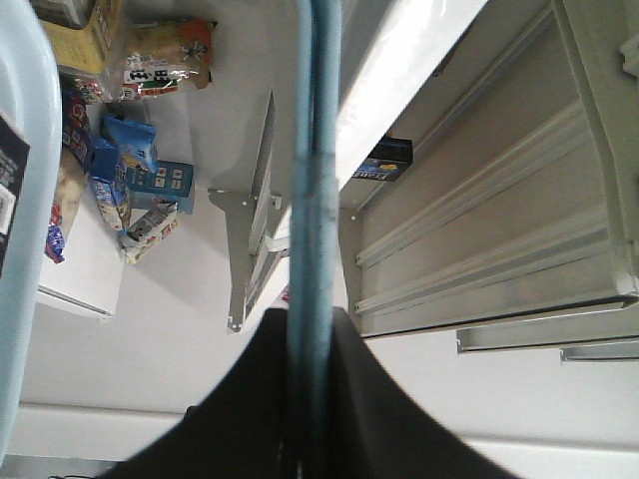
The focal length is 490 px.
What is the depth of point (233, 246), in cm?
123.7
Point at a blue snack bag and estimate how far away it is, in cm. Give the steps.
Location: (134, 137)
Endpoints: (105, 136), (155, 150)
Apparent span = √((155 − 105)² + (150 − 136)²) = 52 px
True span ≈ 8.8 cm
Depth = focal length × true span / apparent span = 490 × 8.8 / 52 = 82.9 cm
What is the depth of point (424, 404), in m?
1.337
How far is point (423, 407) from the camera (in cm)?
133.6
